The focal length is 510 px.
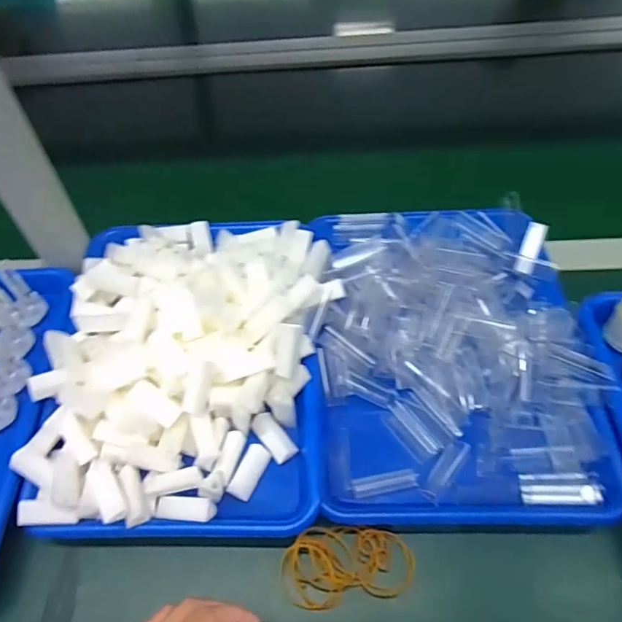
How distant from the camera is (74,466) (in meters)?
0.40

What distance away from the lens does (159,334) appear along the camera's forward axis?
443 mm

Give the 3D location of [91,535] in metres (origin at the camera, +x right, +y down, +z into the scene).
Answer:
(-0.173, 0.177, 0.383)

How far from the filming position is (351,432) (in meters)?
0.46

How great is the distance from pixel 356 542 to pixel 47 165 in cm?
44.2

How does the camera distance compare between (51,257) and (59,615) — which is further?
(51,257)

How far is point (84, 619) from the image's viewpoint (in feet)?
1.22

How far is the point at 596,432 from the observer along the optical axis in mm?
434

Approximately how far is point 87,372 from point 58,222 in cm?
18.2

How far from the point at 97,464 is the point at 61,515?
47 mm

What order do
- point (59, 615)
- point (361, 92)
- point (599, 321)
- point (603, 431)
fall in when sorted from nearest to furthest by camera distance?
point (59, 615) → point (603, 431) → point (599, 321) → point (361, 92)

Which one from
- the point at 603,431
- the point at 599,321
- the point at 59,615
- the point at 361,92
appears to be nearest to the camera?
the point at 59,615

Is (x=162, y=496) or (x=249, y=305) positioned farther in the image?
(x=249, y=305)

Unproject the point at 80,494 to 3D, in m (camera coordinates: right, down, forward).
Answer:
(-0.181, 0.143, 0.381)

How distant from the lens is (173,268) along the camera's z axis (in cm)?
51.1

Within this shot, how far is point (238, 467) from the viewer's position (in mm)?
426

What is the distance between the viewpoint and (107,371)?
43.5 centimetres

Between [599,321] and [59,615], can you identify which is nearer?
[59,615]

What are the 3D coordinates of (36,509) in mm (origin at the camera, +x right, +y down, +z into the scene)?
(-221, 159, 388)

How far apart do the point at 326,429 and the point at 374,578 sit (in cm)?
12.4

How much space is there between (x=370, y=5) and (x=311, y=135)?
1.328 ft

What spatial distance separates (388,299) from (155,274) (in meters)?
0.23

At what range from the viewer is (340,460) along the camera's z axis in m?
0.44
